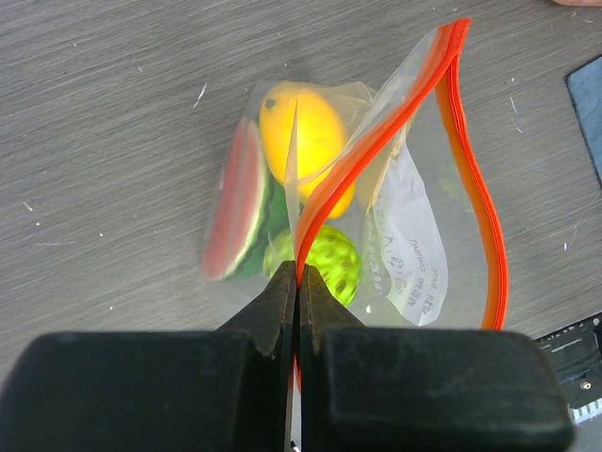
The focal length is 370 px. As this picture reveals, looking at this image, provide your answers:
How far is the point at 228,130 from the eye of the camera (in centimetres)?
34.4

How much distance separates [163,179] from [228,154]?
0.07 meters

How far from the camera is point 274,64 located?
338 mm

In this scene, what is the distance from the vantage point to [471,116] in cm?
37.1

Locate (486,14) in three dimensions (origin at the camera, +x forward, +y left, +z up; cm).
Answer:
(35.5, -18.0, 20.7)

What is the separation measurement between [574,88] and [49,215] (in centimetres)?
53.2

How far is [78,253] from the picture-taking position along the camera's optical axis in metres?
0.35

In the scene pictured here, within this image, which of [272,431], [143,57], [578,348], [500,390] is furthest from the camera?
[578,348]

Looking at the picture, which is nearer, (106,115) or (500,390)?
(500,390)

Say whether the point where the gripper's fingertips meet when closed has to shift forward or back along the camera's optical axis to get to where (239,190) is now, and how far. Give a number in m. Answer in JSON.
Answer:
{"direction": "forward", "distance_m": 0.194}

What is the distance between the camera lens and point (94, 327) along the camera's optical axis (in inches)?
14.19

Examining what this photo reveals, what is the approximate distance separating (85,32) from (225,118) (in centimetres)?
13.6

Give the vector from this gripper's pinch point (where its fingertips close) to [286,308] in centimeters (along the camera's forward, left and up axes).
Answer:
(-5.4, 0.2, -0.4)

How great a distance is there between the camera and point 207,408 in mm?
31

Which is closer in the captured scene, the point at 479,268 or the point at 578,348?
the point at 479,268

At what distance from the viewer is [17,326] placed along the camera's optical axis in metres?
0.35

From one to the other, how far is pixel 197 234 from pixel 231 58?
16.5 centimetres

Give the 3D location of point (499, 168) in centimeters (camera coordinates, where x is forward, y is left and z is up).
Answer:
(38.5, -20.8, 6.3)

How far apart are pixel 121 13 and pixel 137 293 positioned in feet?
0.83

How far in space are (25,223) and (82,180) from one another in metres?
0.07

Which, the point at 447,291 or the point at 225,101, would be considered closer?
the point at 225,101

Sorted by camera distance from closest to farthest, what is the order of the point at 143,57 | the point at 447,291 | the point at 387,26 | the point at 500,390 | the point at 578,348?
the point at 500,390
the point at 143,57
the point at 387,26
the point at 447,291
the point at 578,348

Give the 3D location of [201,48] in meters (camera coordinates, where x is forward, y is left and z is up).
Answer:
(0.328, 0.089, 0.160)

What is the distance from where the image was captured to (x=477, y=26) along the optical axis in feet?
1.17

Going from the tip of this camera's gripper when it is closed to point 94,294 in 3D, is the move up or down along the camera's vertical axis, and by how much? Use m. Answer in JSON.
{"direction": "down", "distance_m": 0.047}

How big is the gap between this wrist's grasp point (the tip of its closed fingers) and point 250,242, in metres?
0.21

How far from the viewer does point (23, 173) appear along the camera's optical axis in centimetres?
32.8
